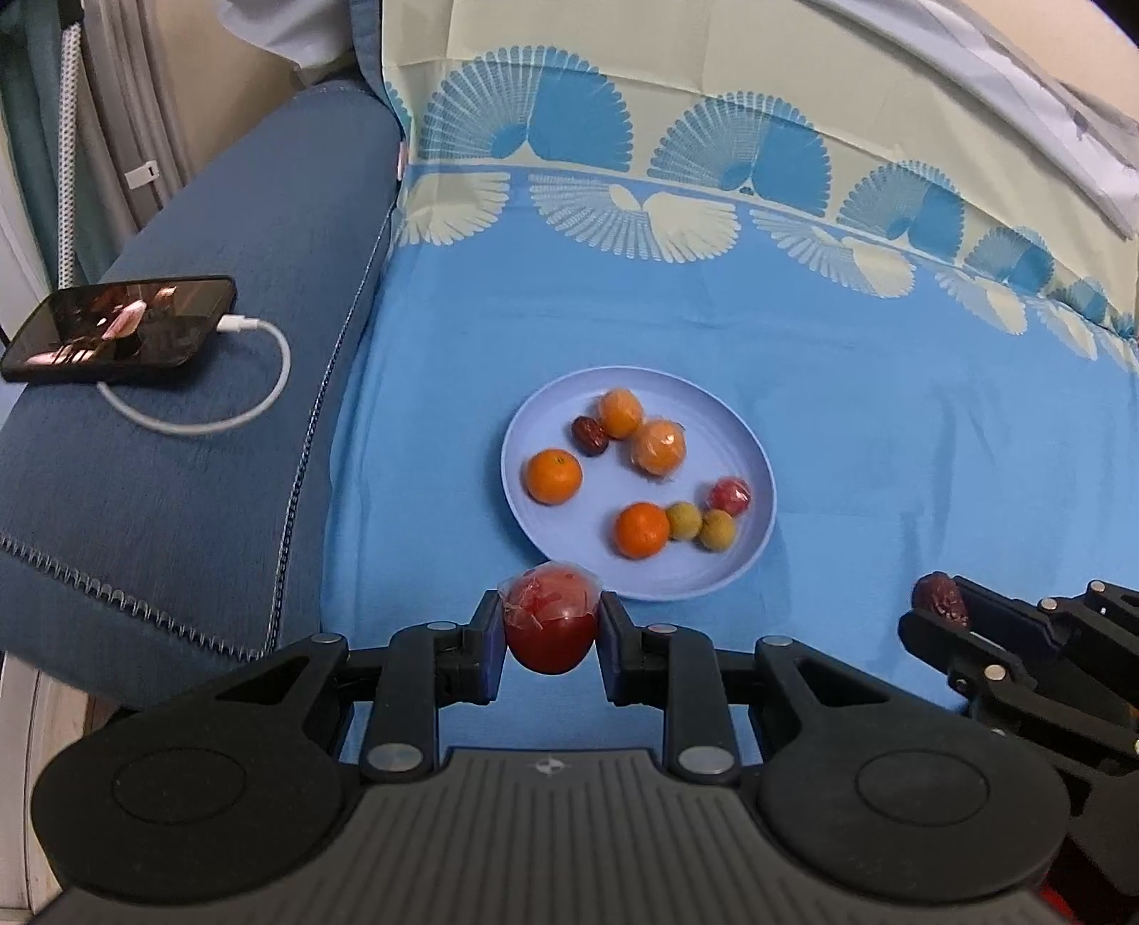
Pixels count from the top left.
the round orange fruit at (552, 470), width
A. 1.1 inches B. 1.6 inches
B
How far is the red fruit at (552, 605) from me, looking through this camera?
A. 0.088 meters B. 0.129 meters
B
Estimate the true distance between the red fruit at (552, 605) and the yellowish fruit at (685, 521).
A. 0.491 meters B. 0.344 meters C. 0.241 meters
C
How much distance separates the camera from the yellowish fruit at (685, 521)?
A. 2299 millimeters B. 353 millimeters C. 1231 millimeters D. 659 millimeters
B
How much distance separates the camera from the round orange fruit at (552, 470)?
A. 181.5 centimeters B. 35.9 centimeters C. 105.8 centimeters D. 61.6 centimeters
B
